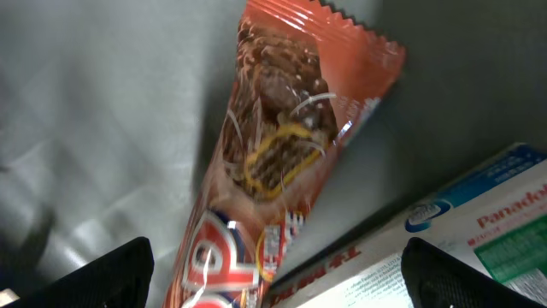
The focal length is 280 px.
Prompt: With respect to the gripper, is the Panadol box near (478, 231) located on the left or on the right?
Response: Hmm, right.

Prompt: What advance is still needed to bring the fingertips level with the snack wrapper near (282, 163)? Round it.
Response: Approx. 0.01 m.

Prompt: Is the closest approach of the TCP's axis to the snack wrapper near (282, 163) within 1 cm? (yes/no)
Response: no

